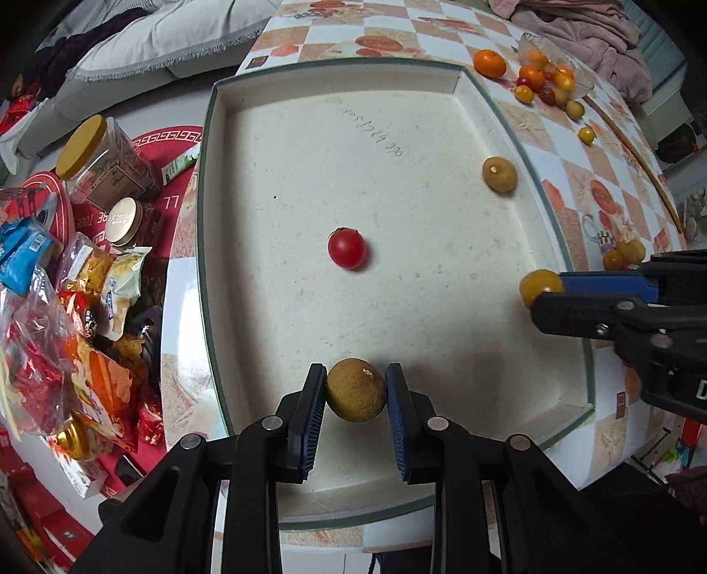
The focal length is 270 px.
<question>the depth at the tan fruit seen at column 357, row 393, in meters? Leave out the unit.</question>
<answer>0.10</answer>
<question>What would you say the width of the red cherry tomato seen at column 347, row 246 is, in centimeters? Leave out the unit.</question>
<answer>2</answer>
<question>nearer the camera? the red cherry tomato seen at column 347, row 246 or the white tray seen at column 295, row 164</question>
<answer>red cherry tomato</answer>
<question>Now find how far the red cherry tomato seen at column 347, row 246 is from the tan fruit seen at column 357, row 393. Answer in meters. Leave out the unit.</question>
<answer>0.07</answer>
